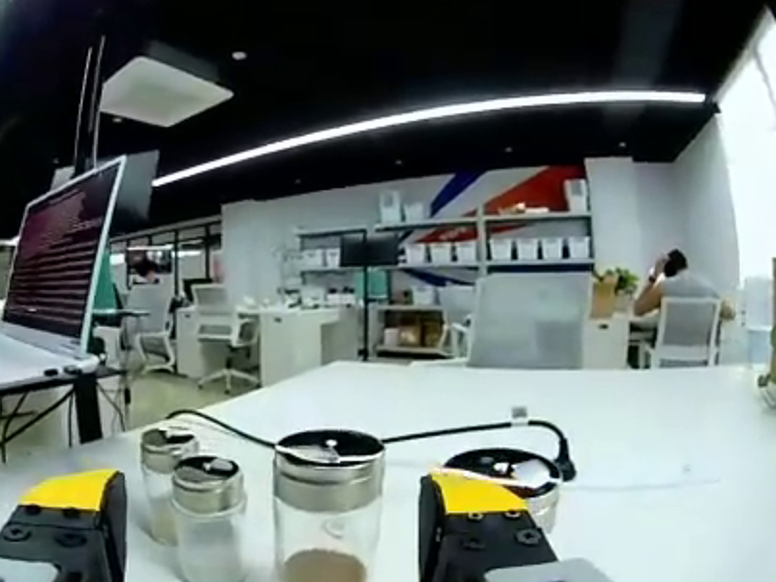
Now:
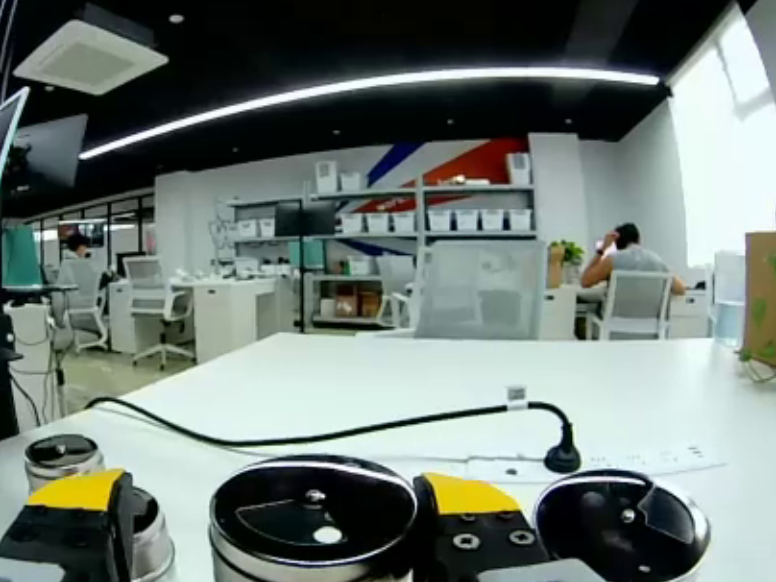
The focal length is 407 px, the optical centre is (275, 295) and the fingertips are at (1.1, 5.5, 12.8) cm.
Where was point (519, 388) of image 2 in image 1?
[522, 407]
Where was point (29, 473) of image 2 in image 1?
[147, 452]
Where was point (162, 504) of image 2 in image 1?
[241, 468]
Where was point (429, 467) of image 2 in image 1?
[440, 471]
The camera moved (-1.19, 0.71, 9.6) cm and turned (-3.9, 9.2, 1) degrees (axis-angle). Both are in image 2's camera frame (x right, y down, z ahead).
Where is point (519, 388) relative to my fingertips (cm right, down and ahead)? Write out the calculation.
Match in image 1: (522, 407)
Lens distortion: too large to triangulate
Depth ≈ 29.1 cm
Right of the camera ≈ 20.6 cm
Down from the camera ≈ 7.9 cm
Offset = (right, down, depth) − fingertips = (20.6, 7.9, 29.1) − (1.1, 5.5, 12.8) = (19.5, 2.4, 16.3) cm
Is that point where the fingertips would close? no
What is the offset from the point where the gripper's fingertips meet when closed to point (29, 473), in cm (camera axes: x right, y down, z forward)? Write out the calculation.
Match in image 1: (147, 452)
Lens distortion: too large to triangulate
Depth ≈ 16.7 cm
Right of the camera ≈ -12.7 cm
Down from the camera ≈ 9.2 cm
Offset = (right, down, depth) − fingertips = (-12.7, 9.2, 16.7) − (1.1, 5.5, 12.8) = (-13.8, 3.7, 3.9) cm
Is that point where the fingertips would close? no
